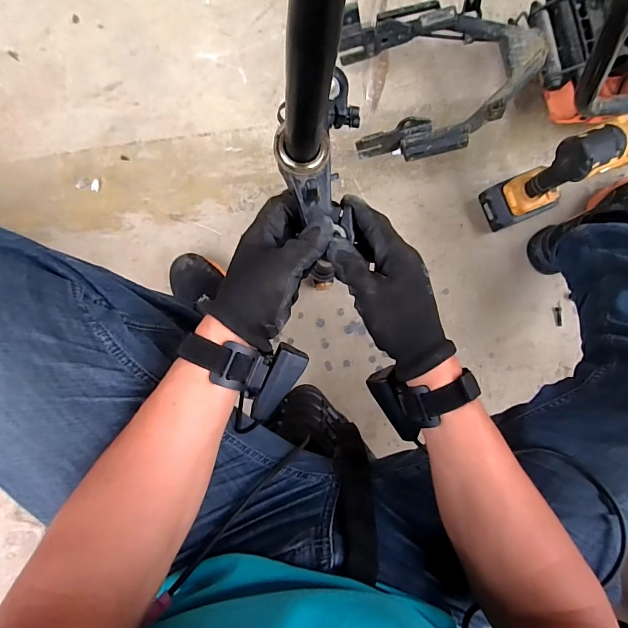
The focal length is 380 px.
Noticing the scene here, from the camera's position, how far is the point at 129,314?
380 mm

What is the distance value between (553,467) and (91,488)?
38.9 cm

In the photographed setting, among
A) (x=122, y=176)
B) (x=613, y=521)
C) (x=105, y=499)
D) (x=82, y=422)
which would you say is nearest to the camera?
(x=105, y=499)

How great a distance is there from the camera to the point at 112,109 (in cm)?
71.9

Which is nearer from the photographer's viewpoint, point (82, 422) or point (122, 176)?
point (82, 422)

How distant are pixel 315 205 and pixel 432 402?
196 millimetres

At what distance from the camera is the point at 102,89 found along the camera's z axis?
0.722 metres

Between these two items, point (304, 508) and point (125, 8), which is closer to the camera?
point (304, 508)

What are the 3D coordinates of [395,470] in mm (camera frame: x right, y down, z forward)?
(89, 168, 404)

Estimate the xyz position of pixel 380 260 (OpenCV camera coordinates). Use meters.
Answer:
(0.059, -0.047, 0.332)

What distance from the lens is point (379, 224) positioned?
0.335 m

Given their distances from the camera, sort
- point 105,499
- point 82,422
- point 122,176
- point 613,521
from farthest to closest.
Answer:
point 122,176 → point 613,521 → point 82,422 → point 105,499

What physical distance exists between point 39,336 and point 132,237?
47.7cm

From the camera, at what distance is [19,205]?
69.5 cm

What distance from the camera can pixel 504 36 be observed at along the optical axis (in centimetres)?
61.3

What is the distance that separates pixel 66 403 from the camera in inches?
11.11

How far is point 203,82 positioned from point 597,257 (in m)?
0.743

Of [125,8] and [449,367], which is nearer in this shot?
[449,367]

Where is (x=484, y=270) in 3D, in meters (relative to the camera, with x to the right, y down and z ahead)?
(0.328, -0.083, 0.717)

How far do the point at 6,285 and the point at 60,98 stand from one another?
0.628 meters

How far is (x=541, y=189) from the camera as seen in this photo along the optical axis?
23.73 inches

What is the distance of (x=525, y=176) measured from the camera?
0.624 meters

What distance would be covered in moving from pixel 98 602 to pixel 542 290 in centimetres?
79.1
